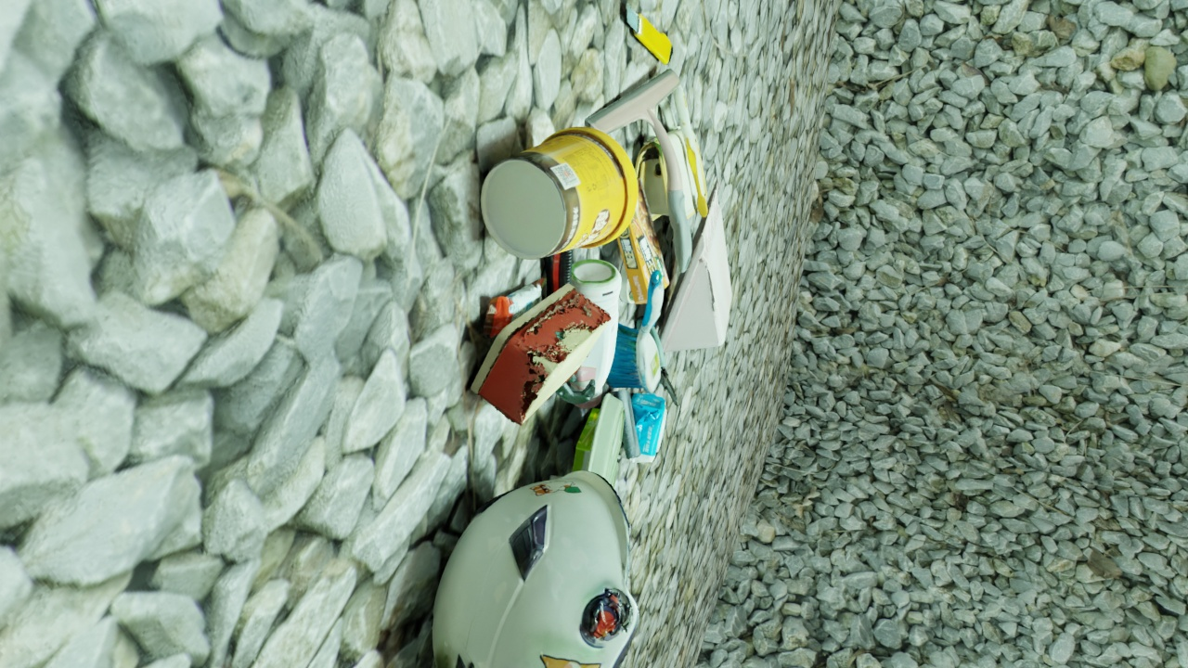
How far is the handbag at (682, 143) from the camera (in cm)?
120.3
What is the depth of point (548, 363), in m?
0.84
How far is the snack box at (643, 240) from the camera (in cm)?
112.1
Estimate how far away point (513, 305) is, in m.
0.85
